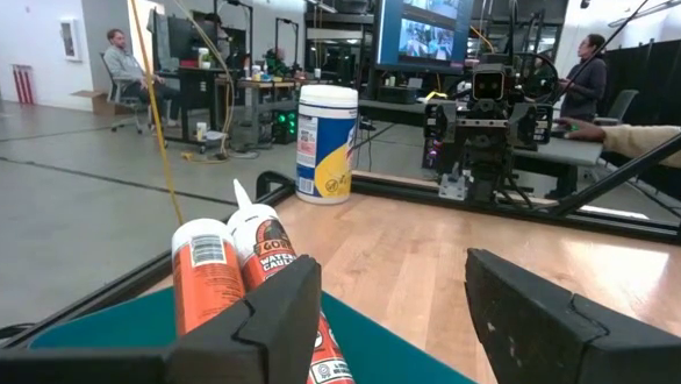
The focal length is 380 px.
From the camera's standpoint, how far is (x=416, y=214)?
695 mm

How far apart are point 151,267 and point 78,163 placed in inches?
159.39

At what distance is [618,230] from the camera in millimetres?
659

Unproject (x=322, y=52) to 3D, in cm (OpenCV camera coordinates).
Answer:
(-26.1, -204.3, 556.3)

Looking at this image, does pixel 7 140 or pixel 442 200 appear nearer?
pixel 442 200

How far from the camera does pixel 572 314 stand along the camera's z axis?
0.208 ft

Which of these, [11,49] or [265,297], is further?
[11,49]

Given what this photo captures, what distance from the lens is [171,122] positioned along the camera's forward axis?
515.7cm

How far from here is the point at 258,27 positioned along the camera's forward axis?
5.601m

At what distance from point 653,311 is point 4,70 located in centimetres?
777.9

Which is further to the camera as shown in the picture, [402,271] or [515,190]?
[515,190]

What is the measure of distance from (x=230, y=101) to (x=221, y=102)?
0.173 meters

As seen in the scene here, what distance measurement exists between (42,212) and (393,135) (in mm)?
3724

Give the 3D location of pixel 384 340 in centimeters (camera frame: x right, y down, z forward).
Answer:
(3.1, 10.6, 26.7)

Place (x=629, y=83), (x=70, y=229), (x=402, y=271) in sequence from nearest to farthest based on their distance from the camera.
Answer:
(x=402, y=271)
(x=70, y=229)
(x=629, y=83)

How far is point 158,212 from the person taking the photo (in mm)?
2765

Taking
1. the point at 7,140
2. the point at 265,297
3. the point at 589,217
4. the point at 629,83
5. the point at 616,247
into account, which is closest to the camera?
the point at 265,297

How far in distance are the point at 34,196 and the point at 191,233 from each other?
11.190 feet

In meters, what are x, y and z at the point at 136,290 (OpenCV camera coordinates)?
(-0.217, 0.105, 0.406)

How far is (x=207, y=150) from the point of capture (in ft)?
14.593

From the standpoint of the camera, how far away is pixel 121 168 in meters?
3.671

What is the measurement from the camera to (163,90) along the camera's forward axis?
4732 mm

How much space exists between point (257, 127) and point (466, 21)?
348.1cm
